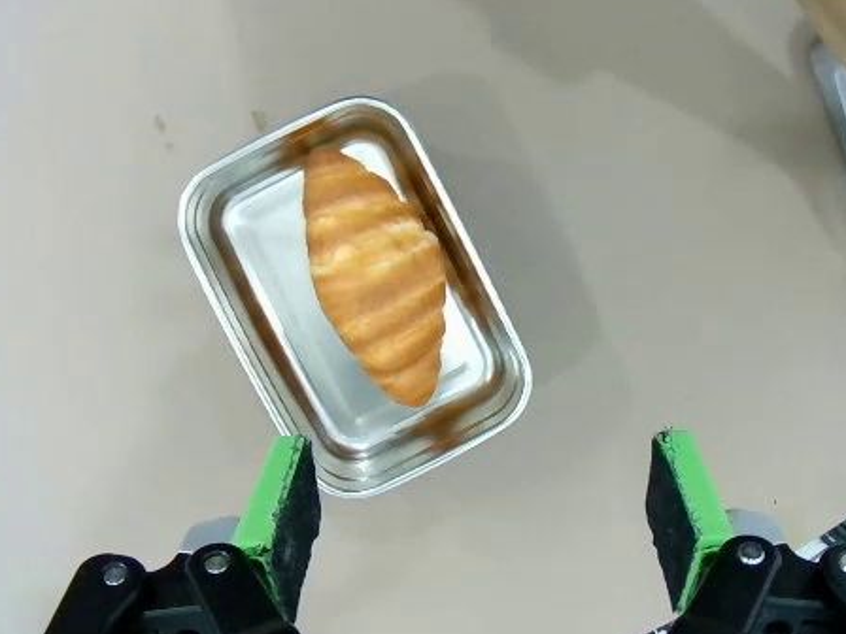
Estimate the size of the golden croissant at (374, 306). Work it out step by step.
True span ≈ 11.0 cm
Edges: (374, 174), (374, 382)
Apparent span = 382 - 174 = 208 px
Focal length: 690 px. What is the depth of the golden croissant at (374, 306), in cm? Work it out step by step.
Distance from the camera = focal length * true span / apparent span = 690 * 11.0 / 208 = 36.5 cm
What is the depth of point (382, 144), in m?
0.37
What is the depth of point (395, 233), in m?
0.34
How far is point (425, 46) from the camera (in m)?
0.38
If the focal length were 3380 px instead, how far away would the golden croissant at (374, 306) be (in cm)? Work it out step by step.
Distance from the camera = focal length * true span / apparent span = 3380 * 11.0 / 208 = 178.8 cm
